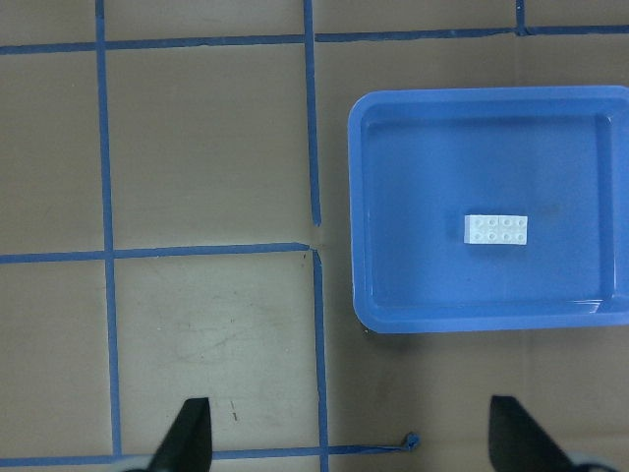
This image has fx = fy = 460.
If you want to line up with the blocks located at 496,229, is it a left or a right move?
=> Right.
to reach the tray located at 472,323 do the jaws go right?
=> Yes.
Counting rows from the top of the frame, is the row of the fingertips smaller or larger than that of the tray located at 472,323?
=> Larger.
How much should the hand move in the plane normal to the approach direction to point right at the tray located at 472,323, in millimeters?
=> 156 mm to the right, 75 mm down.
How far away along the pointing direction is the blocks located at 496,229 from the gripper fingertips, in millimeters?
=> 359 mm.
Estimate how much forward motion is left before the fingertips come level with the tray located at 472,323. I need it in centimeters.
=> 33.7 cm.
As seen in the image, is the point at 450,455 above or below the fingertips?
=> Below.
